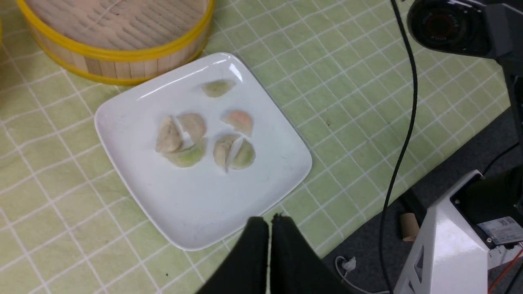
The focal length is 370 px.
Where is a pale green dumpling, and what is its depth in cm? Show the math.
Pixel: (246, 155)
Endpoints: (238, 169), (251, 144)
Size in pixels = sqrt((251 - 238)^2 + (169 - 144)^2) = 28 px
Physical size ≈ 4.1 cm
Distance from the camera = focal length * physical size / size in pixels = 370 * 4.1 / 28 = 54.2 cm
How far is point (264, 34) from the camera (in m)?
0.617
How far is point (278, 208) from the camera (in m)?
0.510
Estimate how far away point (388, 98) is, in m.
0.637
